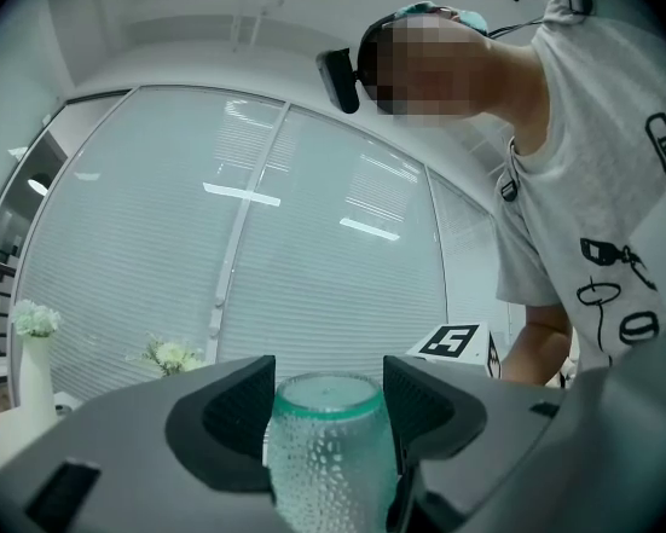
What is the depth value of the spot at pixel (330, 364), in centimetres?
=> 60.5 cm
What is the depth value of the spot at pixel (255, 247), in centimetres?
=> 61.6 cm
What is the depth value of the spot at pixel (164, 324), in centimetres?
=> 42.8 cm
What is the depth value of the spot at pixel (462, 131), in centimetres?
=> 173.4 cm
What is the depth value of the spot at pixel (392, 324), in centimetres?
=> 75.4 cm
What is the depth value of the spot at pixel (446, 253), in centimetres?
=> 106.2 cm
